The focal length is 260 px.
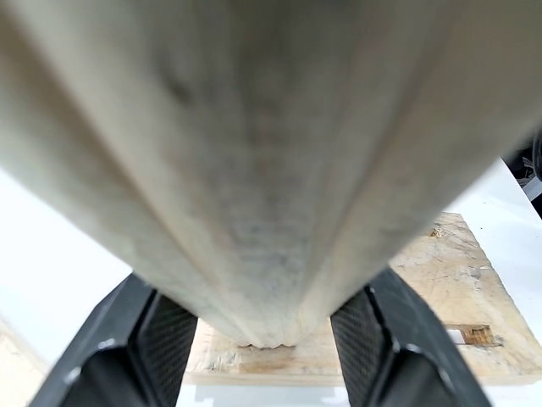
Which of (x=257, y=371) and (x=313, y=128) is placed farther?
(x=257, y=371)

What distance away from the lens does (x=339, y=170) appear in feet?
0.13

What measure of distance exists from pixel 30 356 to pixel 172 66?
182mm

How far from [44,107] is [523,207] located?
17.70 inches

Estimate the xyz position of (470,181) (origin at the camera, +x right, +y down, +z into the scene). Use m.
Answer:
(0.032, -0.006, 0.042)

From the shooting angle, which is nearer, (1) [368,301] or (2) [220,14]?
(2) [220,14]

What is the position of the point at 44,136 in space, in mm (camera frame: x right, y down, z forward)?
(-31, -11, 35)

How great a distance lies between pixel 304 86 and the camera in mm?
32

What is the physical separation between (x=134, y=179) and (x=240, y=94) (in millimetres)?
22

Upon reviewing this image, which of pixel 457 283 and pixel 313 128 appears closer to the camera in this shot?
pixel 313 128

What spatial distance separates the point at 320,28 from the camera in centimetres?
2.8

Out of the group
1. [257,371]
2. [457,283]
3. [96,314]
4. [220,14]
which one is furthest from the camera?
[457,283]

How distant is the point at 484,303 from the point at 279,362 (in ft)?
0.41

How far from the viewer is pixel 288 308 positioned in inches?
2.60

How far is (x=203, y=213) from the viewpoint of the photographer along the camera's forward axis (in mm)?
44

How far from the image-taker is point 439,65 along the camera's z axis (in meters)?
0.03

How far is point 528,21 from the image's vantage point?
29 millimetres

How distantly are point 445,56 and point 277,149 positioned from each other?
2.3cm

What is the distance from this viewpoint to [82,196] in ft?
0.14

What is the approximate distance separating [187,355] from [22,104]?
0.233ft

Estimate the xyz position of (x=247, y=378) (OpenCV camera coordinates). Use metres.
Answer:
(-0.010, 0.067, 0.106)

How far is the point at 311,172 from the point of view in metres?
0.04

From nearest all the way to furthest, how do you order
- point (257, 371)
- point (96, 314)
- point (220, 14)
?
point (220, 14), point (96, 314), point (257, 371)
